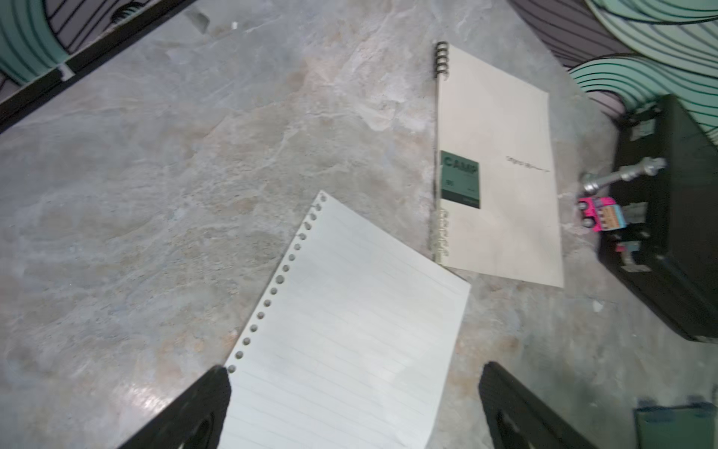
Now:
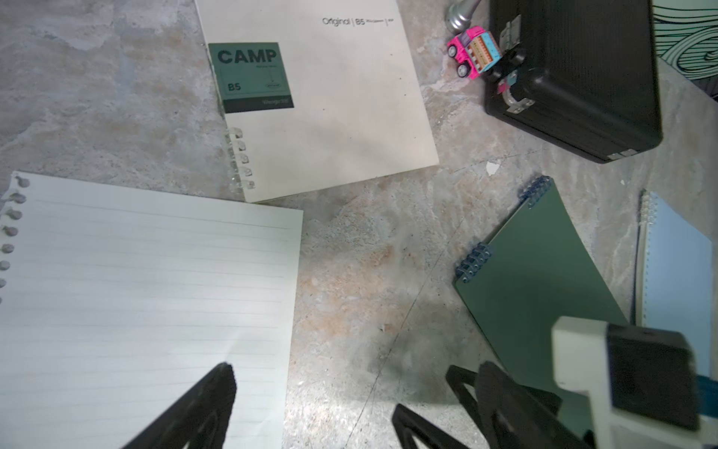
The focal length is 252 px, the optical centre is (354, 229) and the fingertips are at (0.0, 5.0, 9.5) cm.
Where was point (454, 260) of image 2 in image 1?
[559, 373]
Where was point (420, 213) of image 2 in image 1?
[541, 321]
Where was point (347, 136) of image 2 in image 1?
[508, 241]
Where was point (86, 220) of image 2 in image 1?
[345, 236]
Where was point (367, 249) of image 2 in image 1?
[501, 333]
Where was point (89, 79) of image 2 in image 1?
[371, 148]
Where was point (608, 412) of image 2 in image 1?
out of view
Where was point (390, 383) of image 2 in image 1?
out of view
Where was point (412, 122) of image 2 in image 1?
[550, 248]
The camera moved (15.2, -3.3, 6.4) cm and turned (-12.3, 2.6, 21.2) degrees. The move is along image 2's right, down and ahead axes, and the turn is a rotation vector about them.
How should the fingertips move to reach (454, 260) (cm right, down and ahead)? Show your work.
Match in image 1: (559, 373)
Lens distortion: small
Without the rotation = (559, 373) rotated by (12.3, -2.6, -21.2) degrees = (554, 235)
Disparity in x = 554 − 454 = 100 px
Pixels from centre = 554 − 354 = 200 px
Depth = (focal length × move right − pixels from centre × move ahead) ÷ disparity = (252 × 15.2 − 200 × 6.4) ÷ 100 = (3830.4 − 1280) ÷ 100 = 2550.4 ÷ 100 = 25.5 cm
Right of the camera ≈ 10.2 cm
Down from the camera ≈ 3.0 cm
From the fingertips = (right, down, depth) − fingertips = (10.2, 3.0, 25.5) − (0.0, 5.0, 9.5) = (10.2, -2.0, 16.0) cm
Would the fingertips close on that exact spot? no
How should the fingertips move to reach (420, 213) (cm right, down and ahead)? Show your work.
Match in image 1: (541, 321)
Lens distortion: small
Without the rotation = (541, 321) rotated by (12.3, -2.6, -21.2) degrees = (529, 196)
Disparity in x = 529 − 420 = 109 px
Pixels from centre = 529 − 354 = 175 px
Depth = (focal length × move right − pixels from centre × move ahead) ÷ disparity = (252 × 15.2 − 175 × 6.4) ÷ 109 = (3830.4 − 1120) ÷ 109 = 2710.4 ÷ 109 = 24.9 cm
Right of the camera ≈ 6.5 cm
Down from the camera ≈ -1.4 cm
From the fingertips = (right, down, depth) − fingertips = (6.5, -1.4, 24.9) − (0.0, 5.0, 9.5) = (6.5, -6.4, 15.4) cm
Would the fingertips close on that exact spot? no
